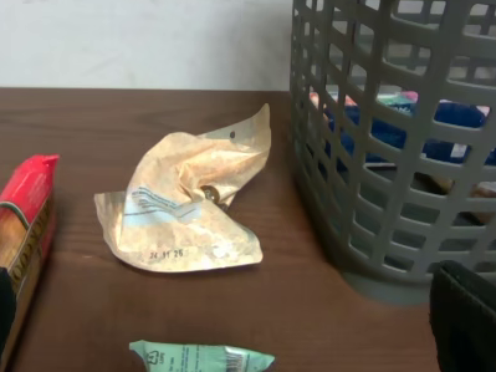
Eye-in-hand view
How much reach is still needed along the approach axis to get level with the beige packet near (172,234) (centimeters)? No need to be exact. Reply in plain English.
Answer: 17 centimeters along the approach axis.
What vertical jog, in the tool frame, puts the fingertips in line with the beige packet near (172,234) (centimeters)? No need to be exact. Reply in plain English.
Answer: You'd move 12 centimeters down.
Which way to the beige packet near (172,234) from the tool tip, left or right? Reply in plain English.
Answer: Left.
